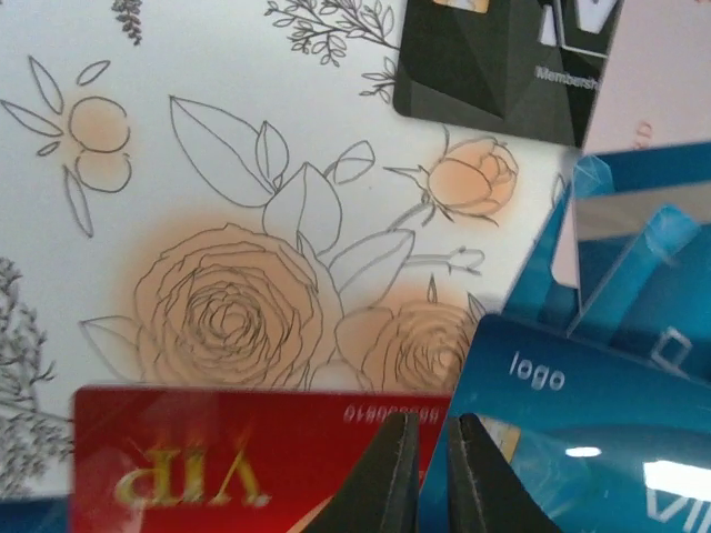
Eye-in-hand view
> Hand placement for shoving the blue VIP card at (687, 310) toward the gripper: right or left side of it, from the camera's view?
Right
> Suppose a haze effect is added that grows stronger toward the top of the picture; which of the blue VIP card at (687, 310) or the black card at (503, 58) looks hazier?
The black card
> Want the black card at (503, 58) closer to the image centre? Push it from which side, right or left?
Right
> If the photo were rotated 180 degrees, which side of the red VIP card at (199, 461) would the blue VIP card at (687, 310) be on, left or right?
Left
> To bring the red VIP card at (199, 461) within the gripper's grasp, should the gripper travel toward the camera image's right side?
No
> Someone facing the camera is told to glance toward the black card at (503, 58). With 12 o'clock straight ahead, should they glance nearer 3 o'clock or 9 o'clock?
9 o'clock
